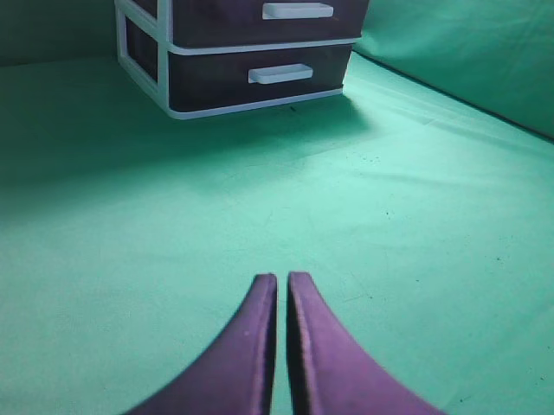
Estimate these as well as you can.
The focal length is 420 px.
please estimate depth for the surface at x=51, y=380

0.287 m

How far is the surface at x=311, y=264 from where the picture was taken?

0.413 m

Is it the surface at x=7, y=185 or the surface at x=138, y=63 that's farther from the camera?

the surface at x=138, y=63

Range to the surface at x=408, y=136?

0.674 m

